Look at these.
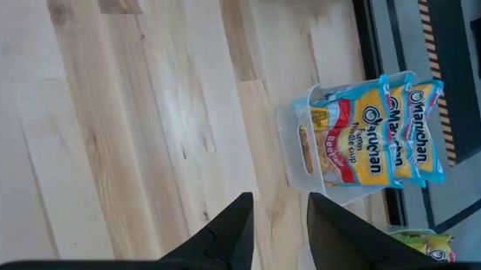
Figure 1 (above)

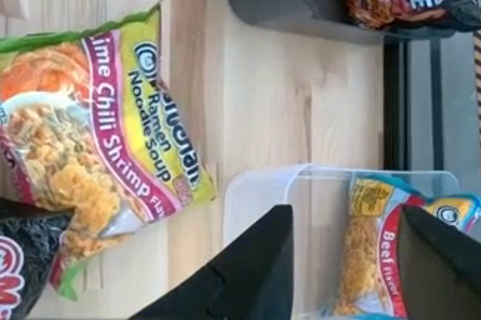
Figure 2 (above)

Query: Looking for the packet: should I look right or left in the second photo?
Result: Left
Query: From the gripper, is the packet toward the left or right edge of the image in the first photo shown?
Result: Right
